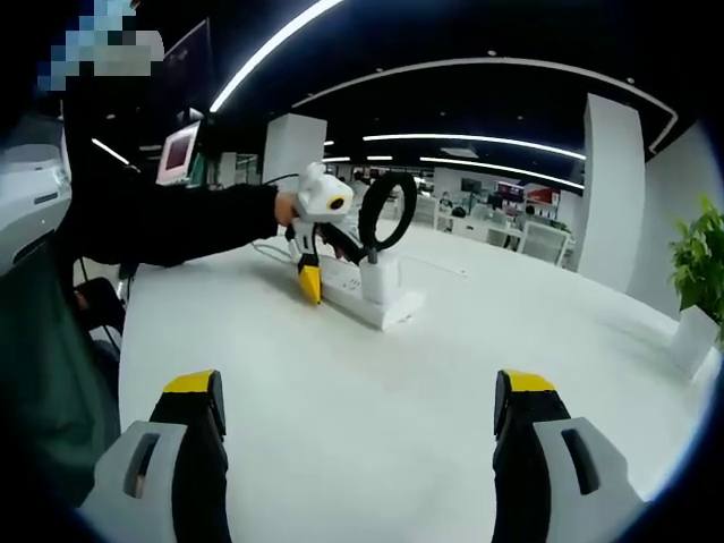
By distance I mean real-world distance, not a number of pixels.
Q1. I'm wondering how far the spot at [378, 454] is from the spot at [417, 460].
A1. 2.6cm

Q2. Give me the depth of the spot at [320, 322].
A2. 26.9cm

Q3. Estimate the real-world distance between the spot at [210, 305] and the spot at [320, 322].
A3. 15.1cm

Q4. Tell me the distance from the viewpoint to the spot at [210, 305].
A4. 26.6cm

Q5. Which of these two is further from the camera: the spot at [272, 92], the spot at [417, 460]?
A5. the spot at [272, 92]

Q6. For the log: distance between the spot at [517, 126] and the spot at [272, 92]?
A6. 469.6cm

